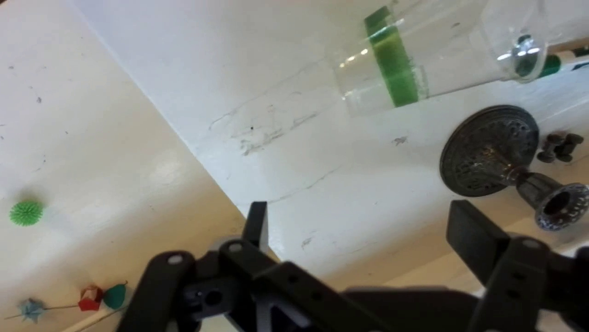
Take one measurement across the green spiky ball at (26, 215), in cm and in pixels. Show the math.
True span ≈ 4.1 cm
Edges: (26, 201), (26, 226)
Apparent span = 226 - 201 = 25 px
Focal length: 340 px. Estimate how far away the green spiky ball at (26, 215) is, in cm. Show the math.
Depth = focal length × true span / apparent span = 340 × 4.1 / 25 = 55.8 cm
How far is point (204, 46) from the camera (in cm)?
24.0
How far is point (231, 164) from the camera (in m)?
0.29
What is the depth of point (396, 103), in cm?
22.7
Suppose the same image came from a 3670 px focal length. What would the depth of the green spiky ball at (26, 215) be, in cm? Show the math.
Depth = focal length × true span / apparent span = 3670 × 4.1 / 25 = 601.9 cm
